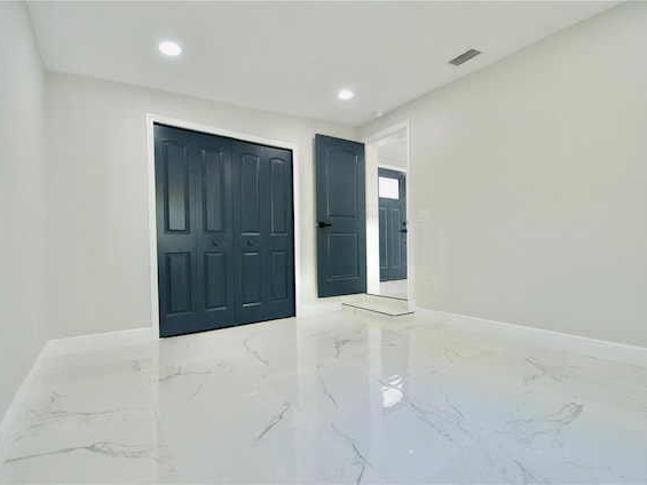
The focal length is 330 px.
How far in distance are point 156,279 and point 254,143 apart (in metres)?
1.81

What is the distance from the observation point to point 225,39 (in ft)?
8.21

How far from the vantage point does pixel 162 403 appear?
1.83 metres

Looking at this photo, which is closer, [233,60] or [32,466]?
[32,466]

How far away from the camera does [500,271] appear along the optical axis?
9.65 ft

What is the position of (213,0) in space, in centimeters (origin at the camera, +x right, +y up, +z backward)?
(-70, 154, -211)

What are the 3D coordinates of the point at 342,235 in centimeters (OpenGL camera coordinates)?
(25, 10, -432)

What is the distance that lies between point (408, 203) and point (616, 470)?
9.49 feet

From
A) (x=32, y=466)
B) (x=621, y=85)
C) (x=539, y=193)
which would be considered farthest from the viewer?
(x=539, y=193)

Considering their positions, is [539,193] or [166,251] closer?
[539,193]

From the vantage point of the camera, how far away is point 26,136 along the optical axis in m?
2.12

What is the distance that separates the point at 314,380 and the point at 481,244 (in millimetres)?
2023

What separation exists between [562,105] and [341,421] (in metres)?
2.74

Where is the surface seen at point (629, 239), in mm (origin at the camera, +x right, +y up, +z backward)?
(2049, 18, -2219)

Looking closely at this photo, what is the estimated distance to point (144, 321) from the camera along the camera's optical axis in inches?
123

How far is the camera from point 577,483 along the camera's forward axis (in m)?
1.16

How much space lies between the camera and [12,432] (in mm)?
1548

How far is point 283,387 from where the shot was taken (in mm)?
1998

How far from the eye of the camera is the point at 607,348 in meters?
2.32

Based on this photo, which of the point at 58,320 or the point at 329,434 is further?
the point at 58,320

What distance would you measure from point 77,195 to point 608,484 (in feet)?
12.5

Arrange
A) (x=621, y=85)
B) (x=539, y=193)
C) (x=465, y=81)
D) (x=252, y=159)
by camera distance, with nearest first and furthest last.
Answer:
1. (x=621, y=85)
2. (x=539, y=193)
3. (x=465, y=81)
4. (x=252, y=159)

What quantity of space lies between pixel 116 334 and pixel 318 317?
2065mm
